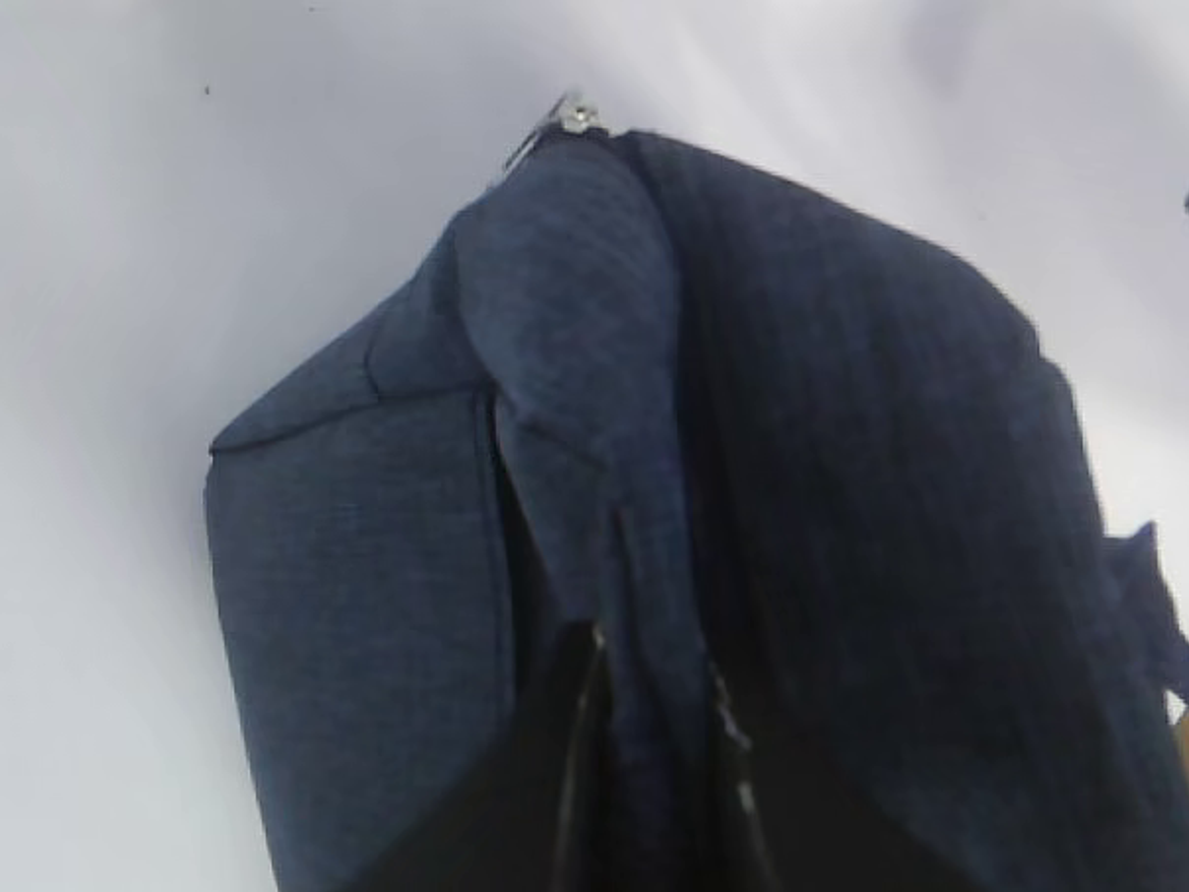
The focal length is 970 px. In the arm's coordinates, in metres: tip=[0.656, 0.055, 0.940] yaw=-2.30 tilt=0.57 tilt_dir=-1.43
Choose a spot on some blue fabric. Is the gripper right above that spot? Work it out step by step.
Blue fabric: pixel (955, 638)
Where the gripper would land: (427, 588)
Gap right in the picture ≈ 0.027 m
Gap up in the picture ≈ 0.009 m (measured in the arm's xy plane; from this camera angle, the point appears below the landing spot)
Picture right, in the arm's axes = (cos(yaw), sin(yaw)) = (cos(-2.30), sin(-2.30)) = (-0.666, -0.746)
Picture up, in the arm's axes = (-sin(yaw), cos(yaw)) = (0.746, -0.666)
Move = gap right × picture right + gap up × picture up = 0.027 × (-0.666, -0.746) + 0.009 × (0.746, -0.666) = (-0.011, -0.026) m
New position = tip + move = (0.656, 0.055) + (-0.011, -0.026) = (0.645, 0.029) m
Length of the move = √((-0.011)² + (-0.026)²) = 0.028 m
Lined up (within 0.02 m)? 0.028 ≥ 0.02, so no
